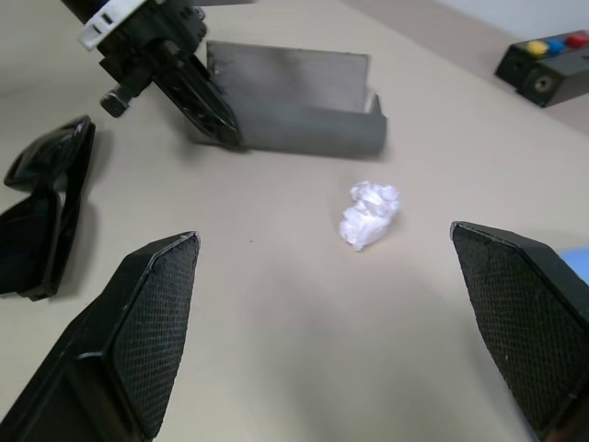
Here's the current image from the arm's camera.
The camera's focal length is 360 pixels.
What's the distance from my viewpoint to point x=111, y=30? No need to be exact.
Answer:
around 0.22 m
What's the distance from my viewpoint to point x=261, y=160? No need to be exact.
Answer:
around 0.28 m
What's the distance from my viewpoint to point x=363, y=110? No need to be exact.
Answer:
around 0.33 m
